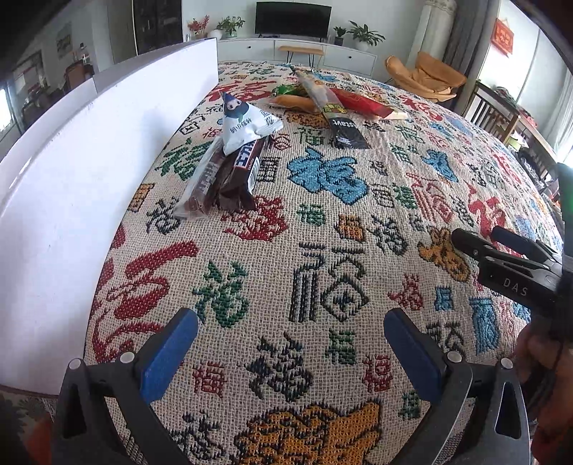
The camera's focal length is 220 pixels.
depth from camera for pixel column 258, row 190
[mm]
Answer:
175 millimeters
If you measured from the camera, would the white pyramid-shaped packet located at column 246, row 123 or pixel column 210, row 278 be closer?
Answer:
pixel column 210, row 278
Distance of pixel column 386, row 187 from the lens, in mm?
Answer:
193 millimeters
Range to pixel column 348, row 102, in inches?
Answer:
10.1 inches
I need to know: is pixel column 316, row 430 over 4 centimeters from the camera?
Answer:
yes
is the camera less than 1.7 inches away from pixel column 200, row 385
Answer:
no
